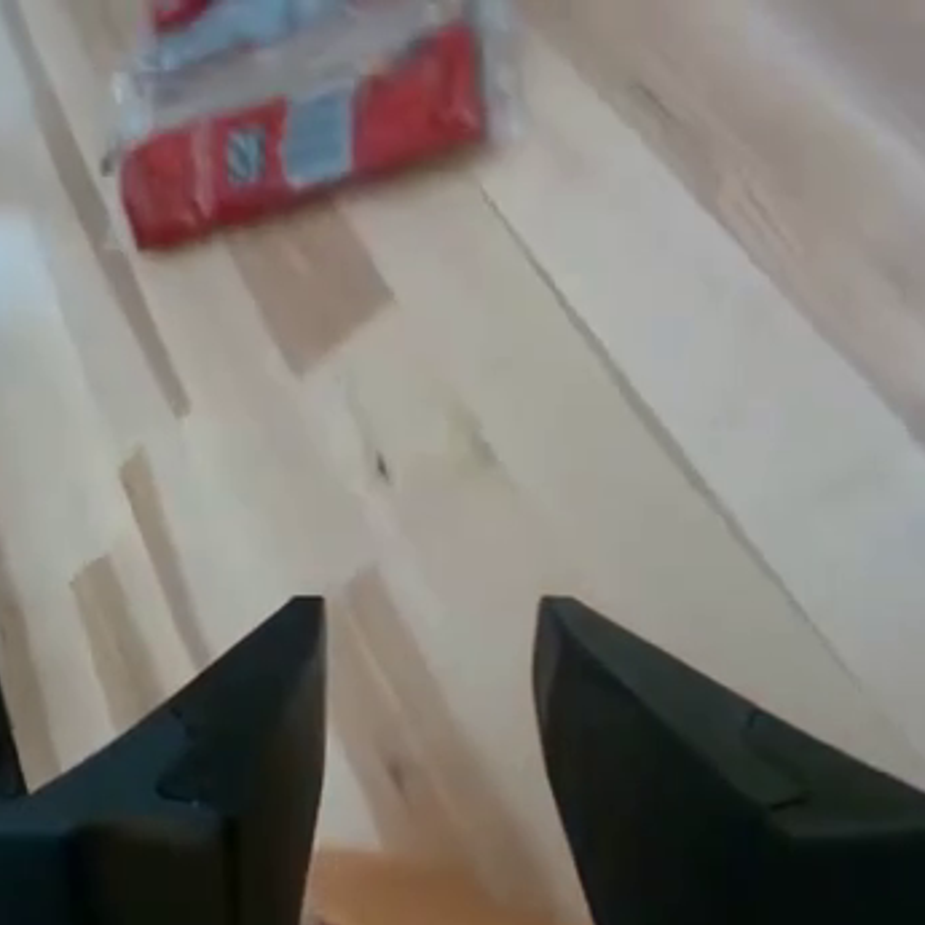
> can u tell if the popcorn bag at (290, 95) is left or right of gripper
That's left.
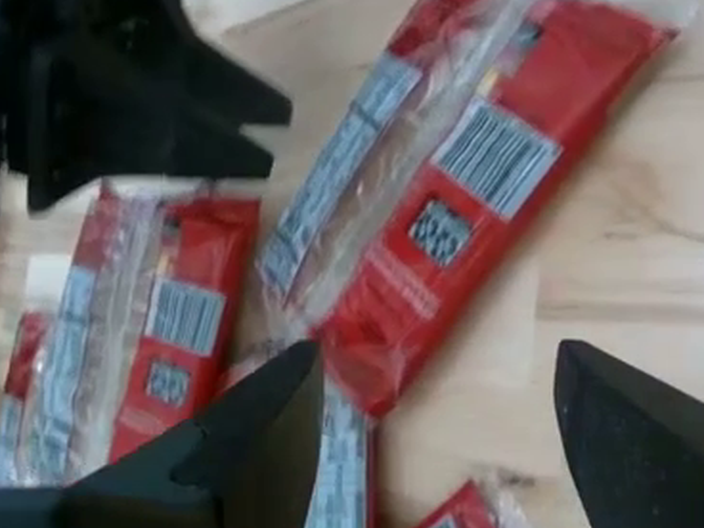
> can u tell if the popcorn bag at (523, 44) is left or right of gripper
That's right.
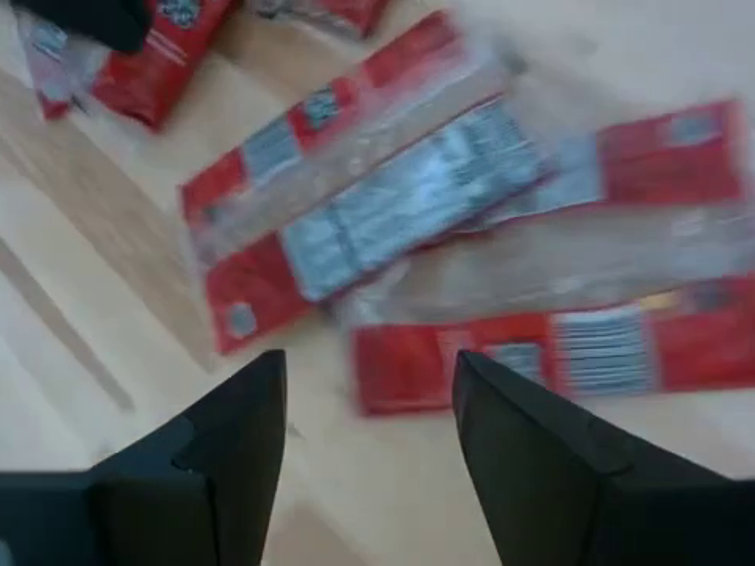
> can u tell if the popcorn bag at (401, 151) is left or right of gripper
That's right.
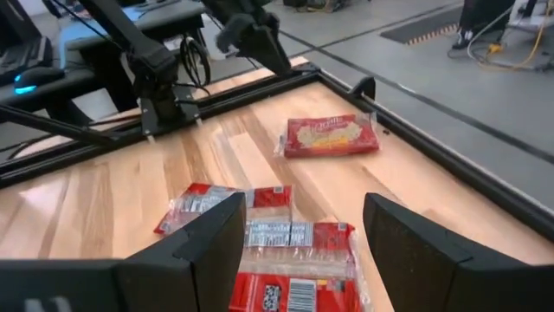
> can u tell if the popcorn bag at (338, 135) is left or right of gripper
That's right.
